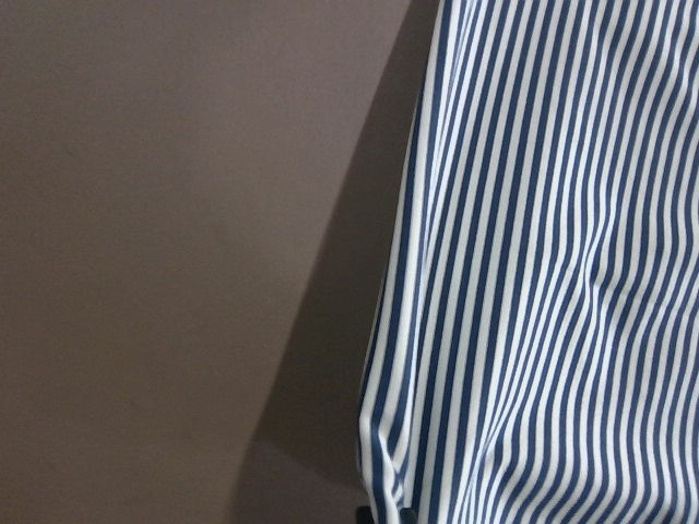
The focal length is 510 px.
- Depth estimate for pixel (563, 505), please. [inches] Leave out the unit.
= 7.7
- Camera distance of pixel (315, 213)? [inches] Leave out the unit.
= 7.7
- distance camera pixel (417, 425)
[inches] Leave out the unit.
= 7.4
